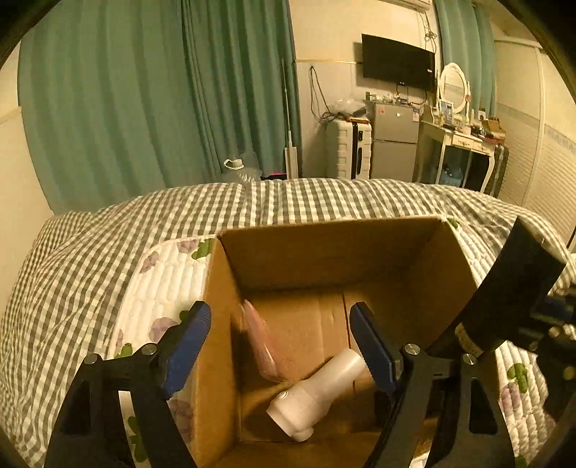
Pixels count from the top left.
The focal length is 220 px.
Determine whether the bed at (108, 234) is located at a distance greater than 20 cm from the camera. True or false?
True.
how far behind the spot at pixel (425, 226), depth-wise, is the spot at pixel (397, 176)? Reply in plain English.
Around 139.1 cm, I think.
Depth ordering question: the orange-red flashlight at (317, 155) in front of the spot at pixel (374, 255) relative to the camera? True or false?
I can't spot any orange-red flashlight.
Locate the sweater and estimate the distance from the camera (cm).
I can't spot any sweater.
